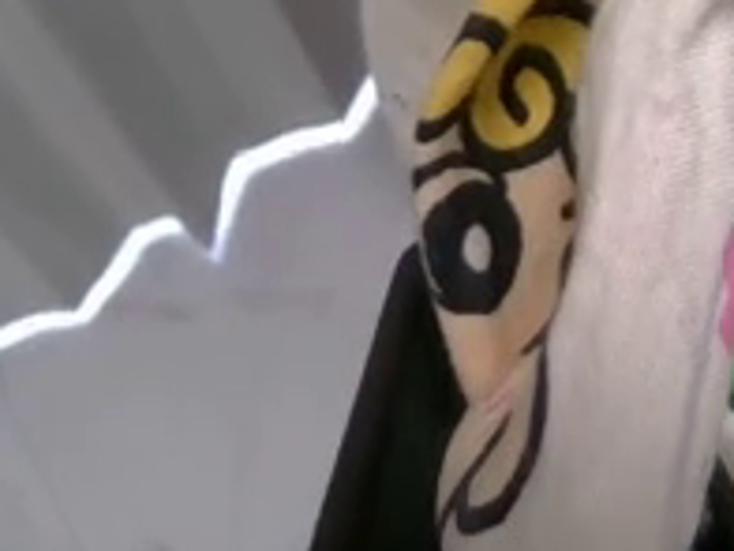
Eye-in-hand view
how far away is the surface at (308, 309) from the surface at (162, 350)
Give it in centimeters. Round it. around 19 cm
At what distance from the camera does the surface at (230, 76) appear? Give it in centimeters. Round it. around 158 cm
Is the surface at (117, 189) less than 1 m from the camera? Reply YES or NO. NO
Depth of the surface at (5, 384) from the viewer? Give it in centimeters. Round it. around 155 cm
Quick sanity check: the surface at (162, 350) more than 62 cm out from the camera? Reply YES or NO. YES
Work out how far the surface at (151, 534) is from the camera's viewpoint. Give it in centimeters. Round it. around 136 cm
